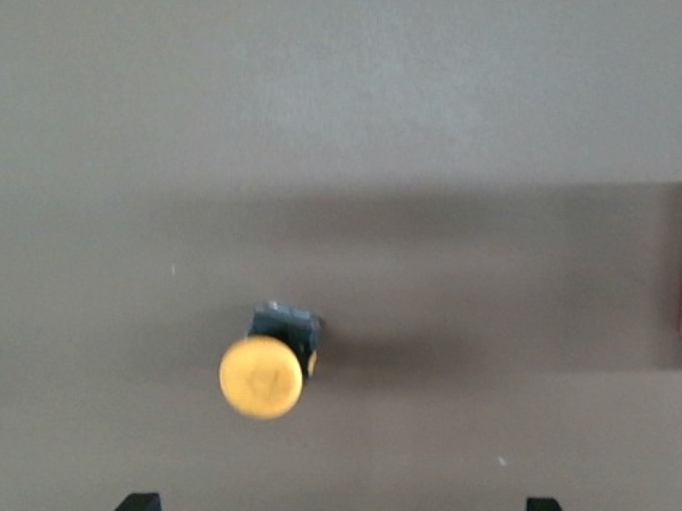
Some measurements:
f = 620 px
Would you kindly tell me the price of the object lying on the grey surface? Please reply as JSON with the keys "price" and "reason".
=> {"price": null, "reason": "The price can't be determined from the photo."}
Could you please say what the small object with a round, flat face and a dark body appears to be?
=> It looks like a yellow push button.
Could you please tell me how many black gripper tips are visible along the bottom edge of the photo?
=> There are two black gripper tips visible along the bottom edge.
Depth order question: does the yellow button at [262, 376] come after the point at [321, 425] going away from the camera?
=> no
The point at [508, 59] vs the point at [238, 495]: is the first one farther from the camera?
=> no
